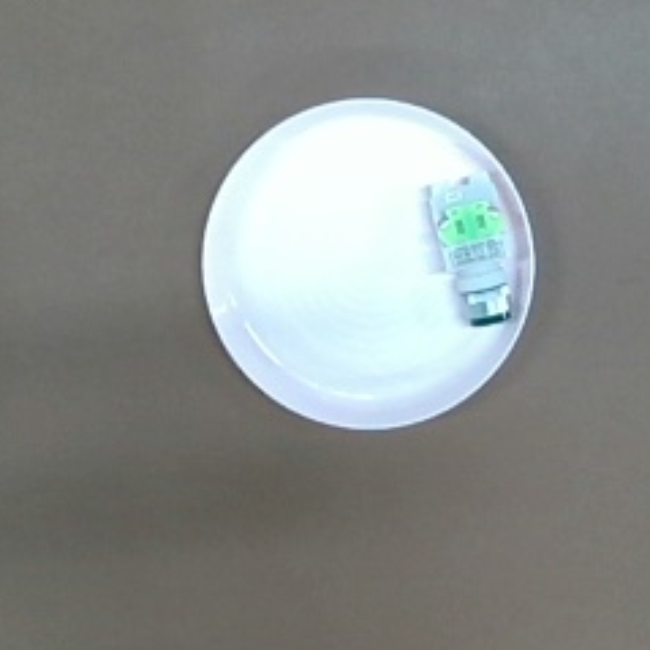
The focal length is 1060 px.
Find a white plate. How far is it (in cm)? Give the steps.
Location: (322, 273)
Edge pixels: (202, 265), (537, 265)
Size in the image = 537 - 202 = 335 px
Real size ~ 18.6 cm
Distance = focal length * real size / size in the image = 1060 * 18.6 / 335 = 58.9 cm
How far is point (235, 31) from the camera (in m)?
0.583
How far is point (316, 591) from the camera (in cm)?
62.8
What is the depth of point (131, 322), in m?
0.607
